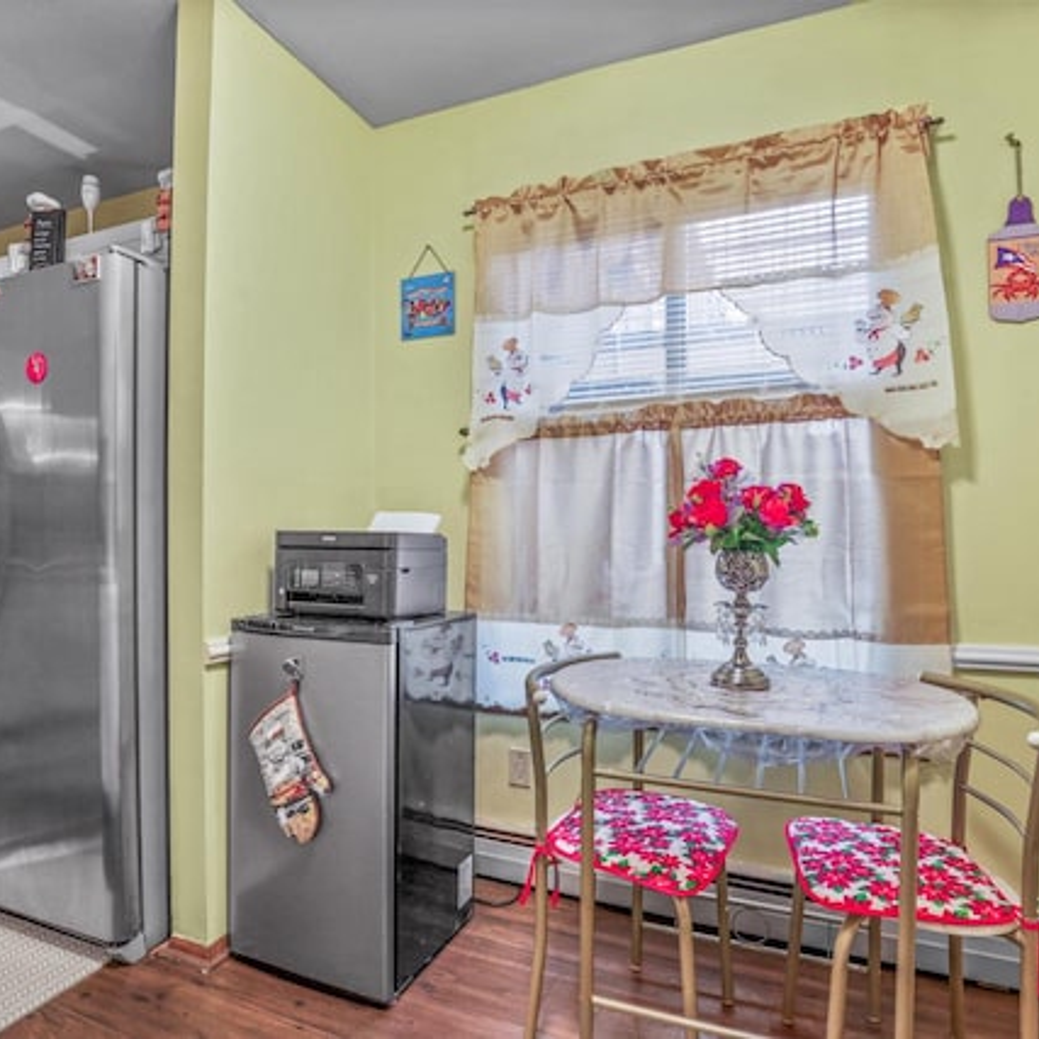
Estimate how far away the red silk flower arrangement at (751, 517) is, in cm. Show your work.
Endpoints: (672, 507), (817, 534)
Real span ≈ 33.6 cm
Span in the image = √((817 − 672)² + (534 − 507)²) = 147 px
Focal length ≈ 720 px
Depth = focal length × real span ÷ span in the image = 720 × 33.6 ÷ 147 = 164.6 cm
